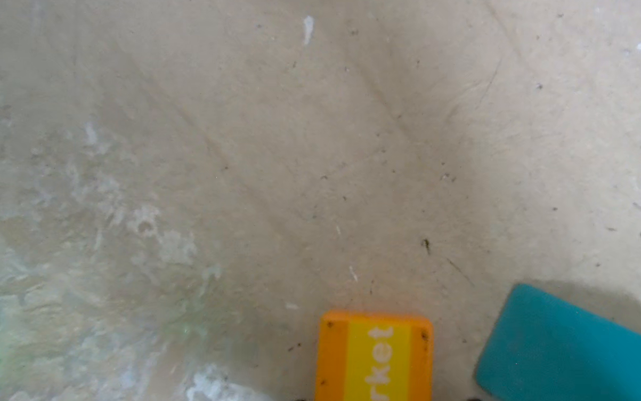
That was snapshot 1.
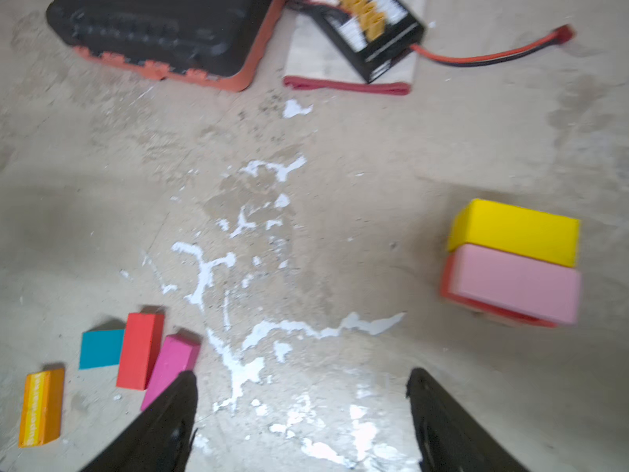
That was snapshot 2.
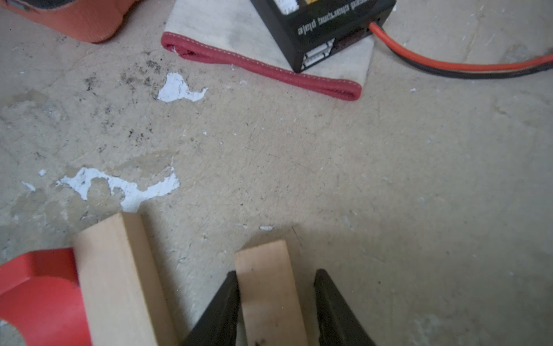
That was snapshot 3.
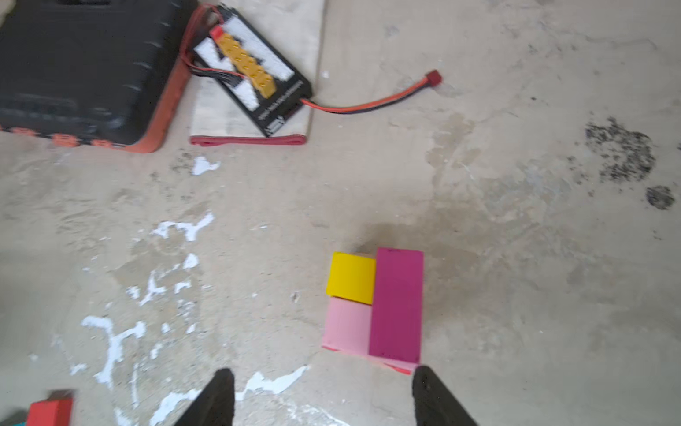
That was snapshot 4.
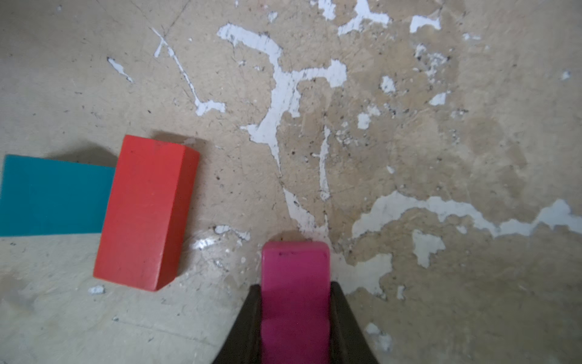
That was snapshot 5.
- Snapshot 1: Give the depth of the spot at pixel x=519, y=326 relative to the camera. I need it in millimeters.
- 89mm
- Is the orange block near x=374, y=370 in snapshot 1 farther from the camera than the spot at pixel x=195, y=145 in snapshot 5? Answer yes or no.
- No
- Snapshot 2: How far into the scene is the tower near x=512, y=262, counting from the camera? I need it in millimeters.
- 164mm
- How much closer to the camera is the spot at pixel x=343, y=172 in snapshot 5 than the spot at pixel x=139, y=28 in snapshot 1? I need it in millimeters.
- 21mm
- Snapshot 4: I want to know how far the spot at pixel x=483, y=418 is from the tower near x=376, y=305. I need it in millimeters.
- 123mm
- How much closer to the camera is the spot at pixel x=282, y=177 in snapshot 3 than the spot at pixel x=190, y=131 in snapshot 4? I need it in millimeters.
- 202mm
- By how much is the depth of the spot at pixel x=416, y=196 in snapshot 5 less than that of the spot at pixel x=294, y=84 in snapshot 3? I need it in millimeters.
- 24mm
